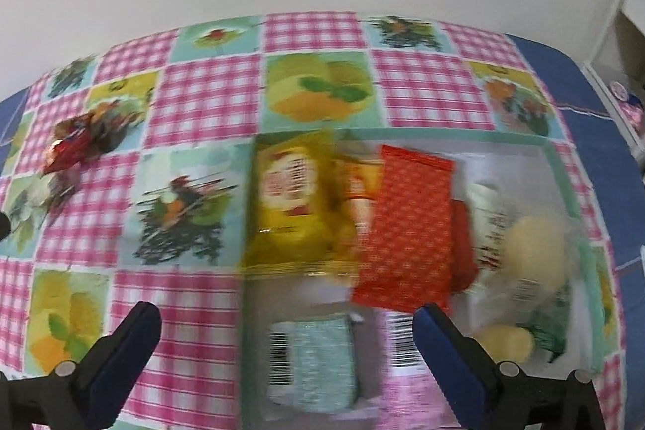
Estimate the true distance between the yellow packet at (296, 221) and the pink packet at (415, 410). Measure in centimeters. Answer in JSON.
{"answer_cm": 13.3}

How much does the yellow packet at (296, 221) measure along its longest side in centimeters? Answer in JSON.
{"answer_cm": 9.0}

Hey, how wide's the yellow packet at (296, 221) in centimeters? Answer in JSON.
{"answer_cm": 4.9}

